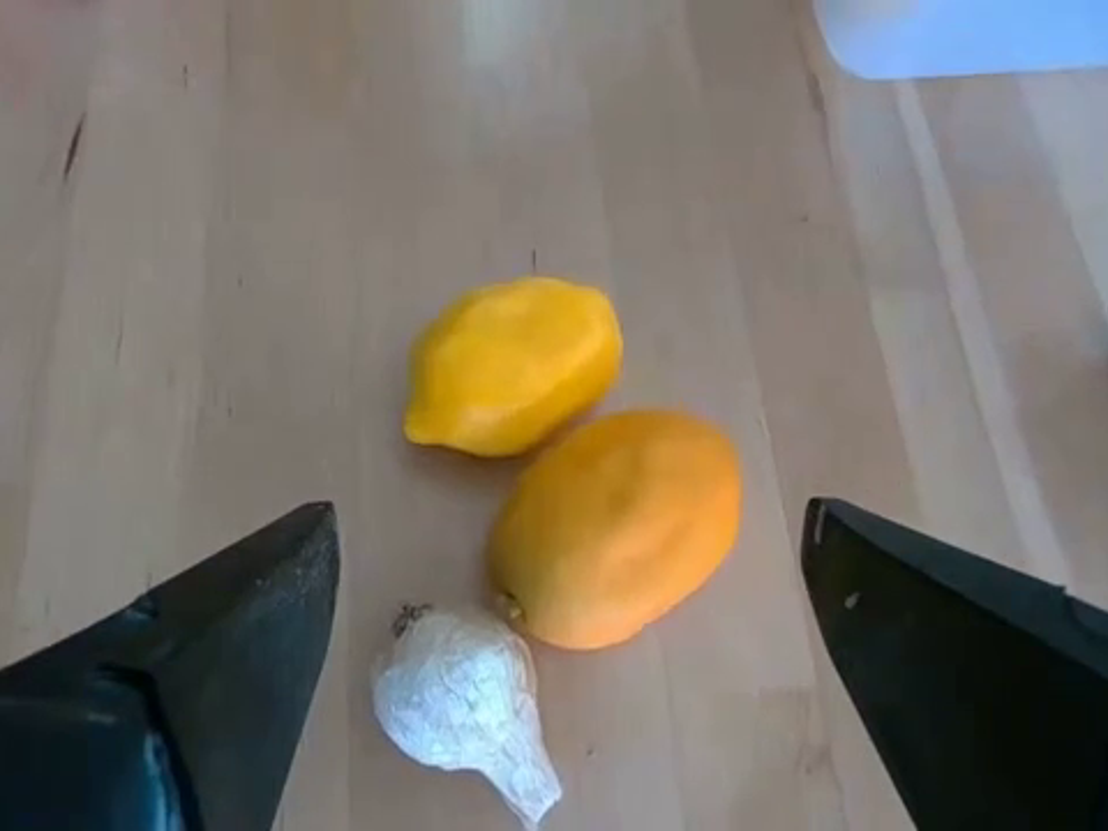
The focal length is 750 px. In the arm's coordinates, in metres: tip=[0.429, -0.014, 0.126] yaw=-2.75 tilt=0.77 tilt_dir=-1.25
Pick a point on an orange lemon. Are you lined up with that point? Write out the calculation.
Orange lemon: pixel (615, 529)
Where the gripper would land if lowered vertically: (505, 624)
Error right in the image ~ 0.025 m
Error up in the image ~ 0.021 m
Image right, in the arm's axes = (cos(yaw), sin(yaw)) = (cos(-2.75), sin(-2.75)) = (-0.924, -0.382)
Image up, in the arm's axes = (-sin(yaw), cos(yaw)) = (0.382, -0.924)
Move = error right * image right + error up * image up = 0.025 * (-0.924, -0.382) + 0.021 * (0.382, -0.924) = (-0.015, -0.029) m
Goal = tip + move = (0.429, -0.014) + (-0.015, -0.029) = (0.414, -0.043) m
Distance to move = sqrt((-0.015)**2 + (-0.029)**2) = 0.033 m
Lined up (within 0.02 m)? 0.033 >= 0.02, so no
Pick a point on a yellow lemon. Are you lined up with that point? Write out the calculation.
Yellow lemon: pixel (515, 363)
Where the gripper would land if lowered vertically: (505, 624)
Error right in the image ~ 0.001 m
Error up in the image ~ 0.069 m
Image right, in the arm's axes = (cos(yaw), sin(yaw)) = (cos(-2.75), sin(-2.75)) = (-0.924, -0.382)
Image up, in the arm's axes = (-sin(yaw), cos(yaw)) = (0.382, -0.924)
Move = error right * image right + error up * image up = 0.001 * (-0.924, -0.382) + 0.069 * (0.382, -0.924) = (0.025, -0.064) m
Goal = tip + move = (0.429, -0.014) + (0.025, -0.064) = (0.454, -0.078) m
Distance to move = sqrt(0.025**2 + (-0.064)**2) = 0.069 m
Lined up (within 0.02 m)? 0.069 >= 0.02, so no
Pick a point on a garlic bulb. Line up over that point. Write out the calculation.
Garlic bulb: pixel (465, 698)
Where the gripper would land if lowered vertically: (505, 624)
Error right in the image ~ -0.010 m
Error up in the image ~ -0.017 m
Image right, in the arm's axes = (cos(yaw), sin(yaw)) = (cos(-2.75), sin(-2.75)) = (-0.924, -0.382)
Image up, in the arm's axes = (-sin(yaw), cos(yaw)) = (0.382, -0.924)
Move = error right * image right + error up * image up = -0.010 * (-0.924, -0.382) + (-0.017) * (0.382, -0.924) = (0.003, 0.020) m
Goal = tip + move = (0.429, -0.014) + (0.003, 0.020) = (0.432, 0.006) m
Distance to move = sqrt(0.003**2 + 0.020**2) = 0.02022 m
Lined up already (within 0.02 m)? 0.02022 >= 0.02, so no
